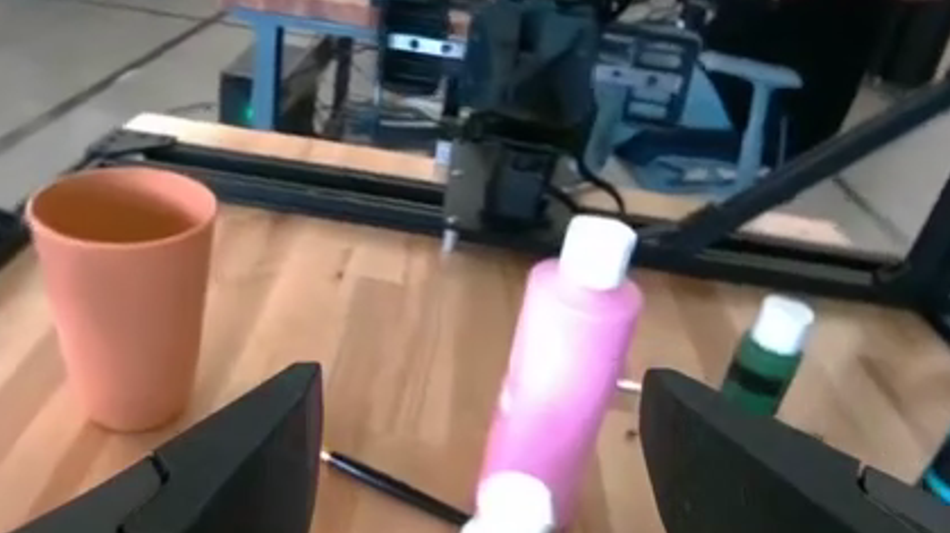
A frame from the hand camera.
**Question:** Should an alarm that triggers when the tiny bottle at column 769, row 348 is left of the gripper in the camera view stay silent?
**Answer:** yes

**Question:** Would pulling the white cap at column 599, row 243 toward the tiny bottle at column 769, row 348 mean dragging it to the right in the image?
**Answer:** yes

